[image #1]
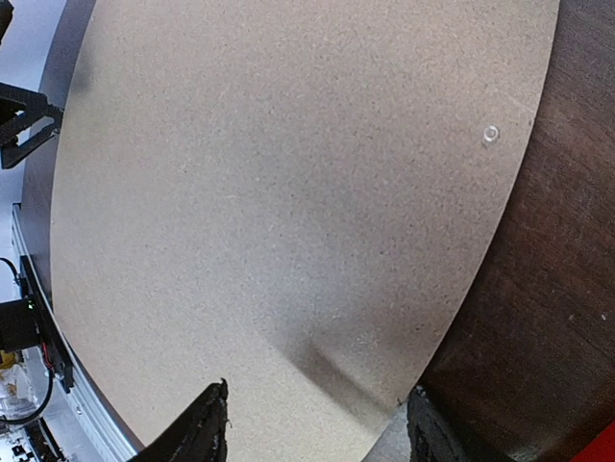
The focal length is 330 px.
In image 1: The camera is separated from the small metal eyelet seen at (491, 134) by 2.9 inches.
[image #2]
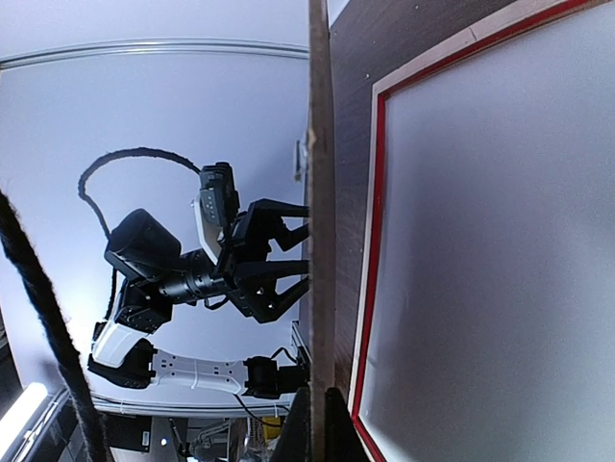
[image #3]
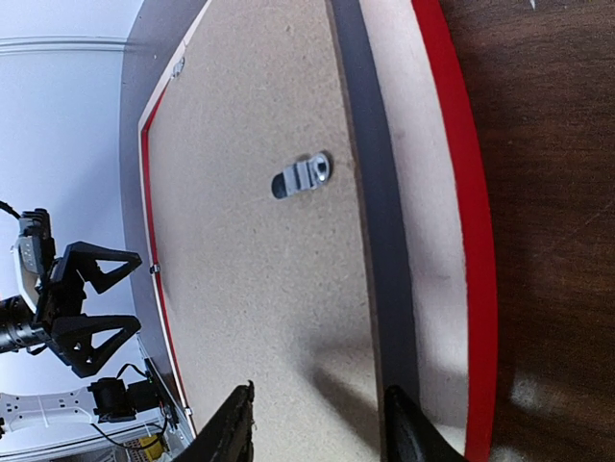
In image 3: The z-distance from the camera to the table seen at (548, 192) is 2.5 inches.
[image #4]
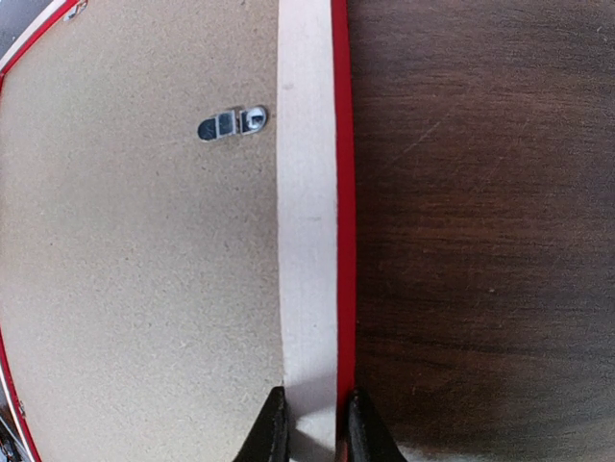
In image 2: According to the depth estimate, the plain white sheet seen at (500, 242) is 7.3 inches from the camera.
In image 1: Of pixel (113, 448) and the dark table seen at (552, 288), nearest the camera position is the dark table seen at (552, 288).
